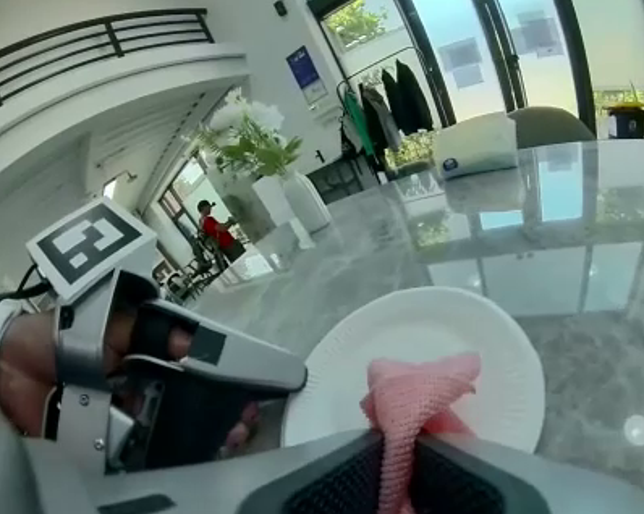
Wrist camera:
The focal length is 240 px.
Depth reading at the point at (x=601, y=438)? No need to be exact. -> 35mm
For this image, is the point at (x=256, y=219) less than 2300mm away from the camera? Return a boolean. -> false
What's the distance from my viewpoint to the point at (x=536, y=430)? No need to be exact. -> 54mm
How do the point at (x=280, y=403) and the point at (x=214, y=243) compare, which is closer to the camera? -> the point at (x=280, y=403)
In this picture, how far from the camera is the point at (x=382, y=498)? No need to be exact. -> 70mm
